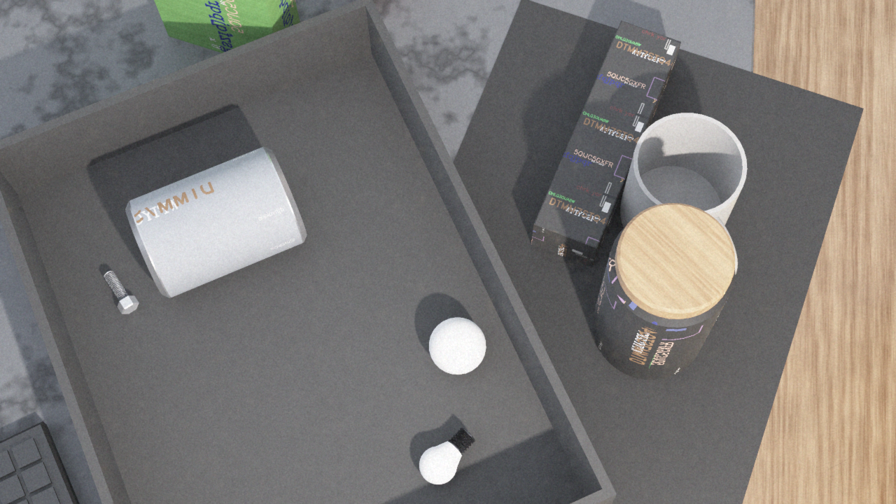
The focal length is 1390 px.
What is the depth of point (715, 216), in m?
0.945
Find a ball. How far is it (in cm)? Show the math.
Pixel: (457, 346)
Edges: (457, 317), (457, 374)
Size in the image = 374 - 317 = 57 px
Real size: about 3.9 cm
Distance from the camera = focal length * real size / size in the image = 1390 * 3.9 / 57 = 95.1 cm
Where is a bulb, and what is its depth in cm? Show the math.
Pixel: (444, 458)
Edges: (424, 478), (469, 433)
Size in the image = sqrt((469 - 424)^2 + (478 - 433)^2) = 64 px
Real size: about 4.4 cm
Distance from the camera = focal length * real size / size in the image = 1390 * 4.4 / 64 = 95.6 cm
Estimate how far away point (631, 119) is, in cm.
101.3
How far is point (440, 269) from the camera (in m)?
1.012
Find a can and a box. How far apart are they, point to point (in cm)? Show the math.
Can: pixel (215, 222), depth: about 95.1 cm
Box: pixel (605, 143), depth: about 100.6 cm
Gap in the image plane: about 27.9 cm
Depth gap = 100.6 - 95.1 = 5.5 cm
Straight-line distance = sqrt(gap in the image plane^2 + depth gap^2) = sqrt(27.9^2 + 5.5^2) = 28.4 cm
